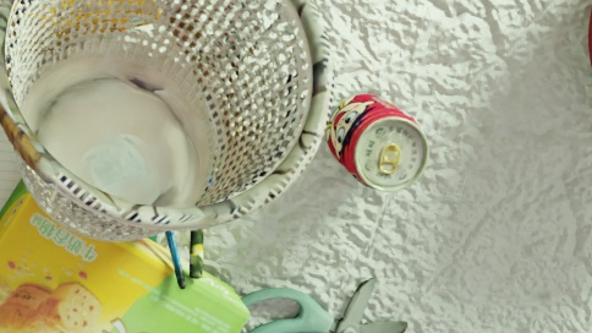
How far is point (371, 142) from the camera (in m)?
0.87
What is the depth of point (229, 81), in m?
0.91
